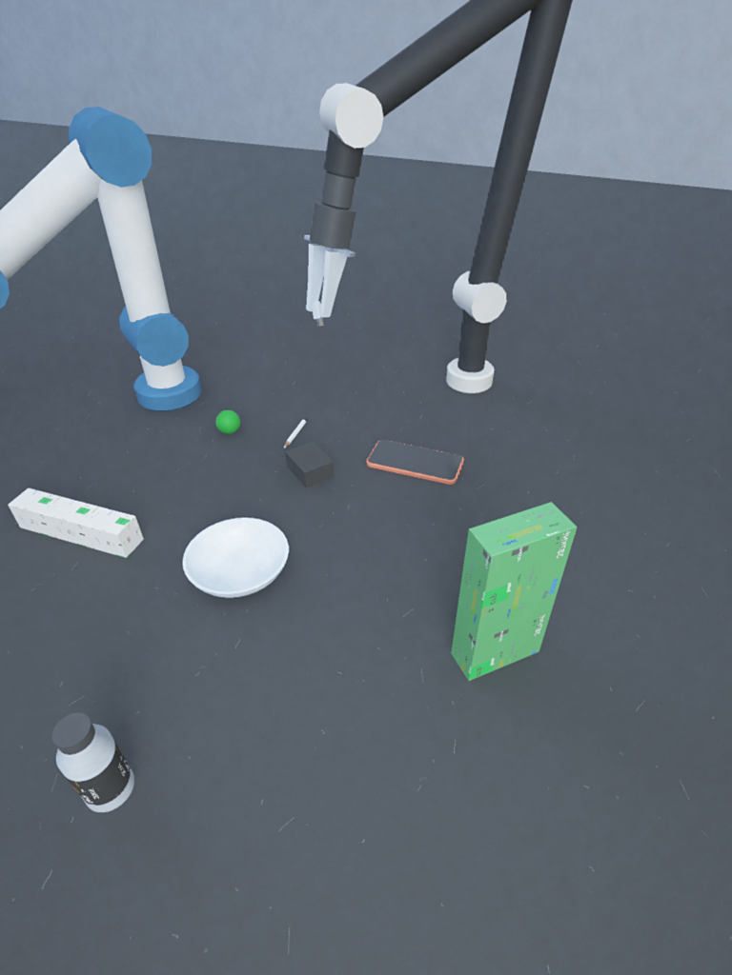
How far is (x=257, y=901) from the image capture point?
19.09 inches

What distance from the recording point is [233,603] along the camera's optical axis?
2.373ft

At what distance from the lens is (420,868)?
1.645ft

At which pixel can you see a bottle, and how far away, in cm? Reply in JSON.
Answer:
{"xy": [92, 763], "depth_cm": 49.3}

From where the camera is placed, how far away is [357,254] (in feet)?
5.544

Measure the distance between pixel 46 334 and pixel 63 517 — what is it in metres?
0.721

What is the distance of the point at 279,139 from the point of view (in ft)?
9.511

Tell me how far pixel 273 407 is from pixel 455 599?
0.526 m

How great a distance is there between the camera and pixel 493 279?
38.49 inches

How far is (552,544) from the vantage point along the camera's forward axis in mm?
539

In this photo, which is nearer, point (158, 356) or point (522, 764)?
point (522, 764)

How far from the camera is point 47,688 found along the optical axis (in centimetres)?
63.6

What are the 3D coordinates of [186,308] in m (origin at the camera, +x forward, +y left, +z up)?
(1.413, 0.432, 0.432)

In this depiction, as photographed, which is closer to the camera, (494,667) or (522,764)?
(522,764)

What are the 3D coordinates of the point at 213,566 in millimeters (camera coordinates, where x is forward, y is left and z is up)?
(765, 198, -102)

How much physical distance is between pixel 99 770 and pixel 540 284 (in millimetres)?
1429

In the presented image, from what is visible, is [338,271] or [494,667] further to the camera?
[338,271]

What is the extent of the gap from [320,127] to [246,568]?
2.702m

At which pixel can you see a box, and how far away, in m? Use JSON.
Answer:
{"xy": [77, 522], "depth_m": 0.773}
